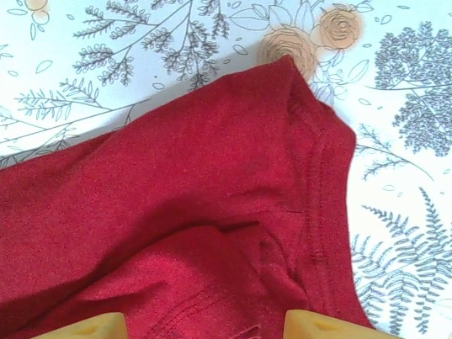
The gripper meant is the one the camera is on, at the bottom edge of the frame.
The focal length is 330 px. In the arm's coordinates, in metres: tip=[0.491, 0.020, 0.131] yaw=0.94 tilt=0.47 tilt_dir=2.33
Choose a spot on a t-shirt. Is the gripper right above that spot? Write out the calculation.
T-shirt: pixel (183, 177)
Where the gripper would land: (190, 274)
Error right in the picture ≈ -0.003 m
Error up in the picture ≈ 0.053 m
Picture right, in the arm's axes = (cos(yaw), sin(yaw)) = (cos(0.94), sin(0.94)) = (0.590, 0.808)
Picture up, in the arm's axes = (-sin(yaw), cos(yaw)) = (-0.808, 0.590)
Move = error right · picture right + error up · picture up = -0.003 · (0.590, 0.808) + 0.053 · (-0.808, 0.590) = (-0.045, 0.029) m
Goal = tip + move = (0.491, 0.020) + (-0.045, 0.029) = (0.446, 0.049) m
Length of the move = √((-0.045)² + 0.029²) = 0.054 m
Lined up (within 0.02 m)? 0.054 ≥ 0.02, so no
